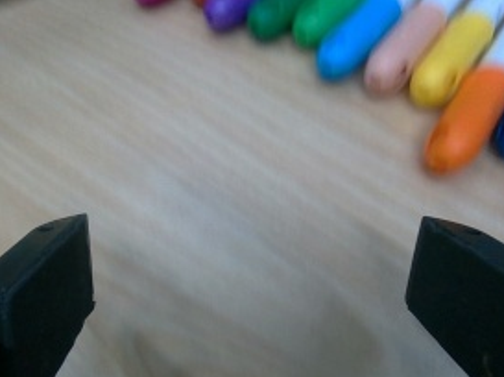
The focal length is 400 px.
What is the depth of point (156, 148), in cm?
14.5
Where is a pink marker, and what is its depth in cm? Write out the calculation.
Position in the image: (401, 48)
Edges: (394, 29), (426, 52)
Size in the image = sqrt((426 - 394)^2 + (52 - 29)^2) = 39 px
Real size ≈ 1.5 cm
Depth = focal length * real size / size in the image = 400 * 1.5 / 39 = 15.4 cm
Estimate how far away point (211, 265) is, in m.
0.123
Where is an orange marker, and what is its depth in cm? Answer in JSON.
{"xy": [464, 128], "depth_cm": 12.8}
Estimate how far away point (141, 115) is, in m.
0.153
